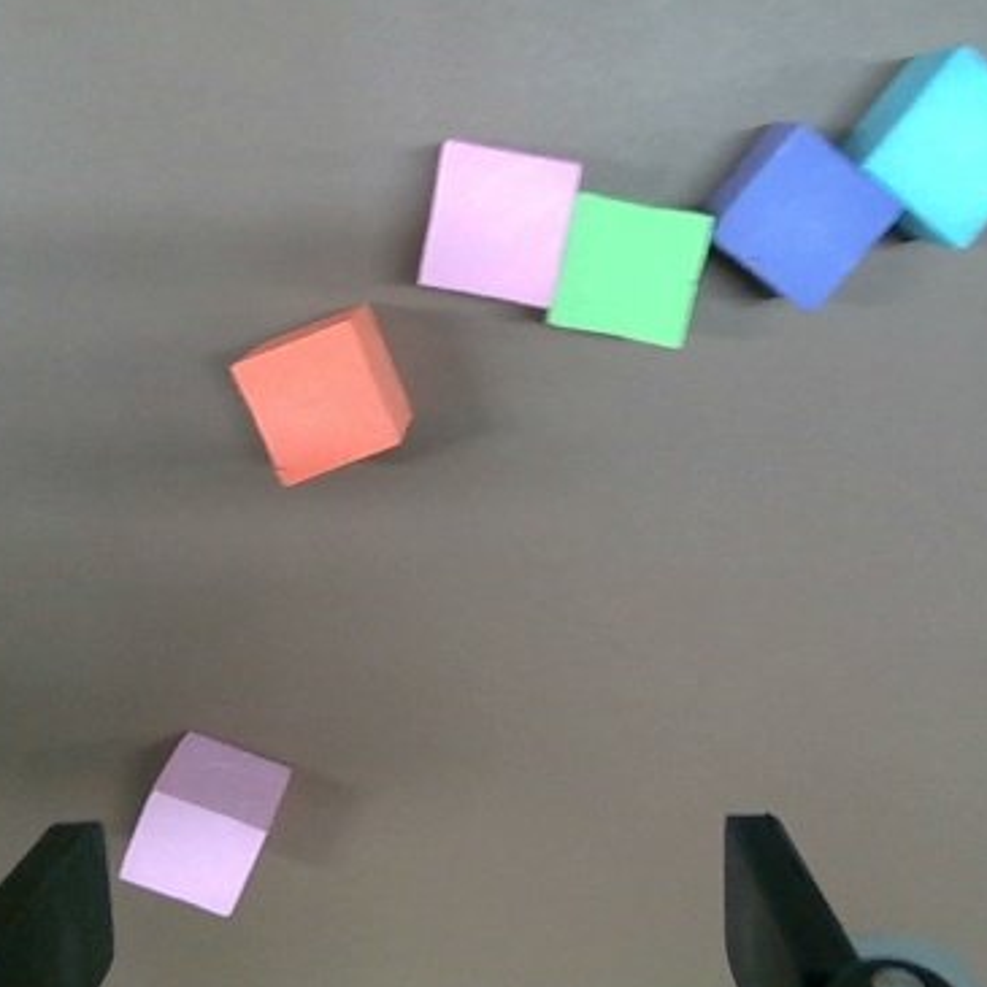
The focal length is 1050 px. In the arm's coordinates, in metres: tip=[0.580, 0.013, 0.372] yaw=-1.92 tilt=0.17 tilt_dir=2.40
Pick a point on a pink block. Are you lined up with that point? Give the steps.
Pink block: pixel (209, 823)
Where the gripper would land: (509, 366)
Gap right in the picture ≈ -0.154 m
Gap up in the picture ≈ -0.229 m
Picture right, in the arm's axes = (cos(yaw), sin(yaw)) = (cos(-1.92), sin(-1.92)) = (-0.342, -0.940)
Picture up, in the arm's axes = (-sin(yaw), cos(yaw)) = (0.940, -0.342)
Move = gap right · picture right + gap up · picture up = -0.154 · (-0.342, -0.940) + (-0.229) · (0.940, -0.342) = (-0.163, 0.223) m
Goal = tip + move = (0.580, 0.013) + (-0.163, 0.223) = (0.417, 0.236) m
Distance to move = √((-0.163)² + 0.223²) = 0.276 m
Lined up (within 0.02 m)? 0.276 ≥ 0.02, so no
